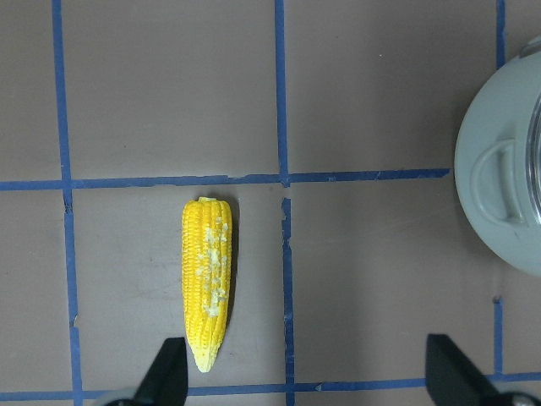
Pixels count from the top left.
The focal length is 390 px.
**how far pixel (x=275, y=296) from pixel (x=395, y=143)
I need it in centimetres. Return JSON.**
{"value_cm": 21.5}

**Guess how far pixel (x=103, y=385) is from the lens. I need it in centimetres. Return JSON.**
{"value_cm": 44.0}

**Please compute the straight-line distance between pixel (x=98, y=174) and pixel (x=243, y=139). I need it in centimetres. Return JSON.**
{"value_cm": 16.3}

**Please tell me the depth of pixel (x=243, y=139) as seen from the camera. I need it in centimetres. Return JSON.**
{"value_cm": 42.8}

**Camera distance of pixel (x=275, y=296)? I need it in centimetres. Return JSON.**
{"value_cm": 43.9}

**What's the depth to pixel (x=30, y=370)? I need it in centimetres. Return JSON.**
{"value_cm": 43.7}

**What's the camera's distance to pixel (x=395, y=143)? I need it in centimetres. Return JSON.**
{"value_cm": 43.2}

